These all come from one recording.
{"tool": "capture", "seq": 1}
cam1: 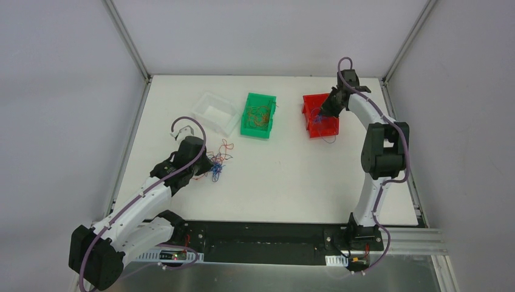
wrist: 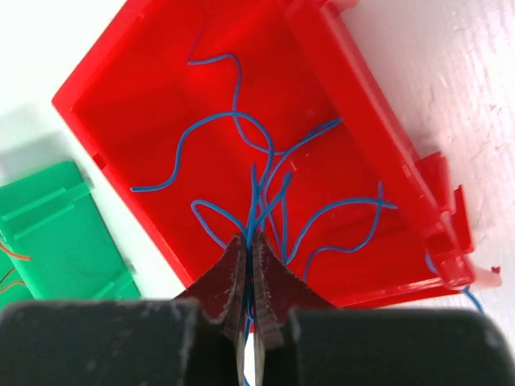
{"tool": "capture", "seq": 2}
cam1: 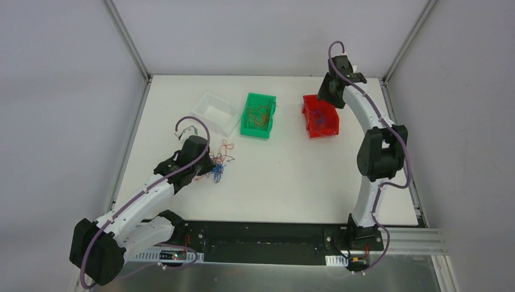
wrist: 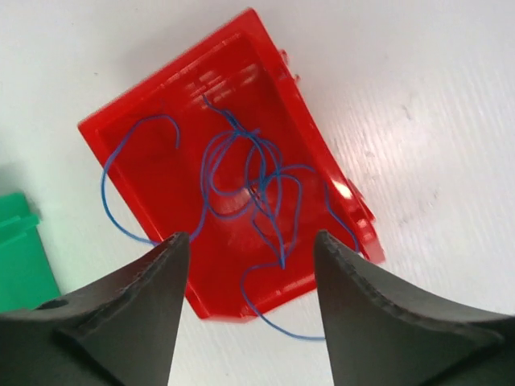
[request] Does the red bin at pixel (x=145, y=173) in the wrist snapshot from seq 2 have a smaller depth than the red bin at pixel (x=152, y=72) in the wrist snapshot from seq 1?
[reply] no
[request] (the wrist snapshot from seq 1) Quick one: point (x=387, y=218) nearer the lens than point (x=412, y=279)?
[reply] no
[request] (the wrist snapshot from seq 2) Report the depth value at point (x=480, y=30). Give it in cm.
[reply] 23.6 centimeters
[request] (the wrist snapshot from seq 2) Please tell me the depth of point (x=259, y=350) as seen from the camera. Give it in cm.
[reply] 31.0 centimeters
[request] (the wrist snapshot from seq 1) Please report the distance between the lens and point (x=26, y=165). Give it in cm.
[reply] 32.0 centimeters
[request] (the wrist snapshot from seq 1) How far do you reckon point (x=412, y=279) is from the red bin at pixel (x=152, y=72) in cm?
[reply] 15.5 centimeters
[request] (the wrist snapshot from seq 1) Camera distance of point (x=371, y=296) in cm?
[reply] 17.1 centimeters
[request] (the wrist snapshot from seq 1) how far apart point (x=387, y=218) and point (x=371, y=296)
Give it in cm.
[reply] 4.5 centimeters
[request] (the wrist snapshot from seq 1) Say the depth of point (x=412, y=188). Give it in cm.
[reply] 10.6 centimeters
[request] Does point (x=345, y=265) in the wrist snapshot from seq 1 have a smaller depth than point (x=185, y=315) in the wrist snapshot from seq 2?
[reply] yes
